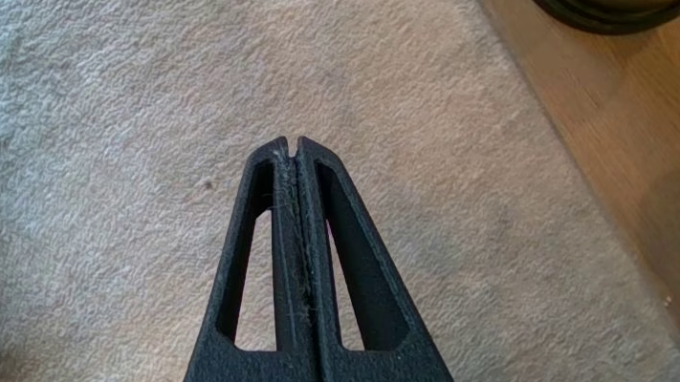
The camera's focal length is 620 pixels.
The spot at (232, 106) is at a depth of 24.3 in.
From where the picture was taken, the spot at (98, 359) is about 23.4 in away.
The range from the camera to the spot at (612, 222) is 27.1 in.
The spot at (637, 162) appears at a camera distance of 27.3 in.
